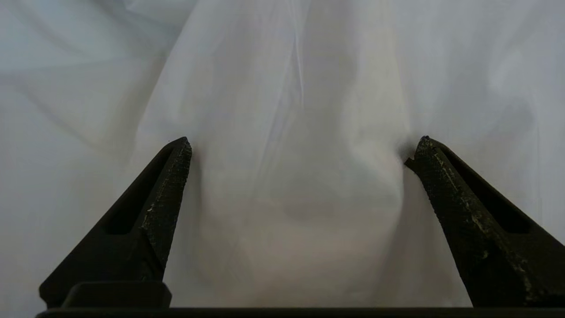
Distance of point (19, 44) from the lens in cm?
19
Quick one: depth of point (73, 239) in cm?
13
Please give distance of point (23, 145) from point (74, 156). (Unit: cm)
2
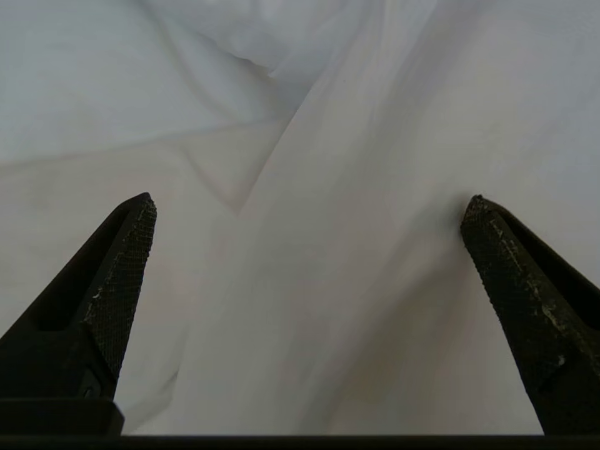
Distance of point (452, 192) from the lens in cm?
14
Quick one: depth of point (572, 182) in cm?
14
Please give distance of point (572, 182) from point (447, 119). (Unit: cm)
5
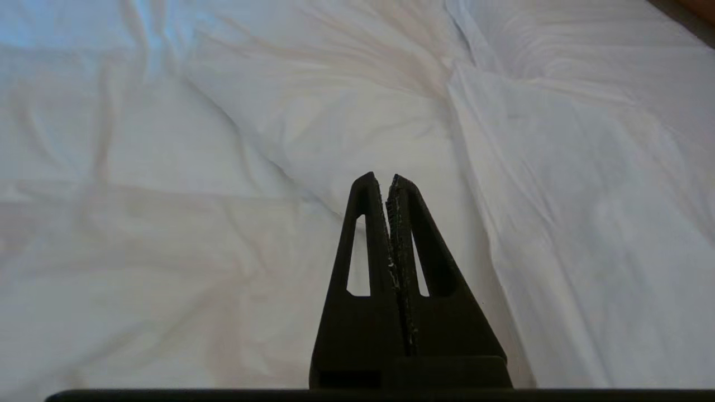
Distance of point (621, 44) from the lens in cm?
60
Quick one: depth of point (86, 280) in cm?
32
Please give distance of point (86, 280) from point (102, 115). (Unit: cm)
29
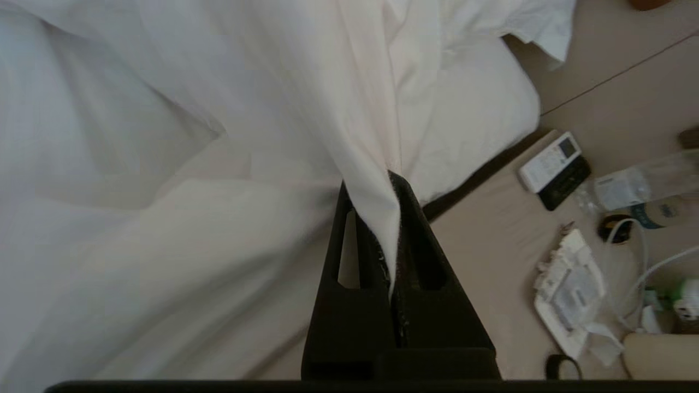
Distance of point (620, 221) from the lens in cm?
60
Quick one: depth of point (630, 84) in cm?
58
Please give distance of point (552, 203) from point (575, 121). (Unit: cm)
19
